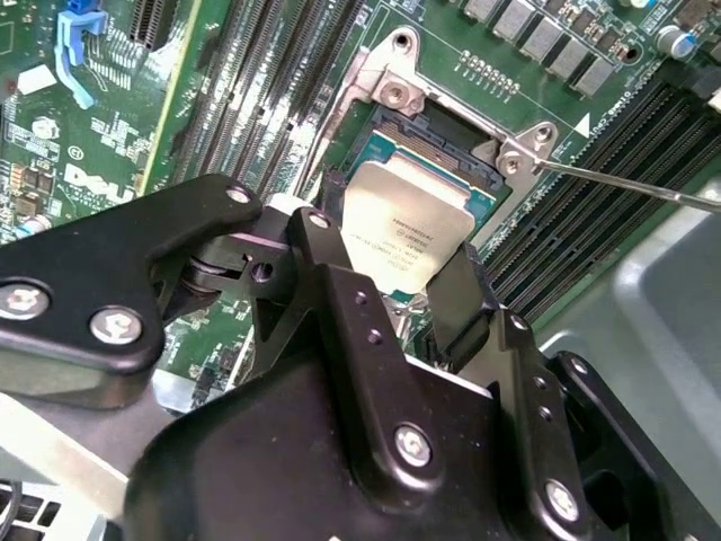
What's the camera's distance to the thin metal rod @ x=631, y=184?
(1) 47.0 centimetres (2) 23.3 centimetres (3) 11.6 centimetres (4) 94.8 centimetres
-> (3)
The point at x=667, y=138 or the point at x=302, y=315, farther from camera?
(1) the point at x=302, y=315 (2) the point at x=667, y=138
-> (2)
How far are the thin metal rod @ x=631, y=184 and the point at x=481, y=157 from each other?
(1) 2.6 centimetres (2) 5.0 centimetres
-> (2)
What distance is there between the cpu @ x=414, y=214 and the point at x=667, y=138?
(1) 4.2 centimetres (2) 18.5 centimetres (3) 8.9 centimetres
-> (3)
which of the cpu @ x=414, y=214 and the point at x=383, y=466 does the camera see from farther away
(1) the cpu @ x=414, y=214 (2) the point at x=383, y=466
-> (1)
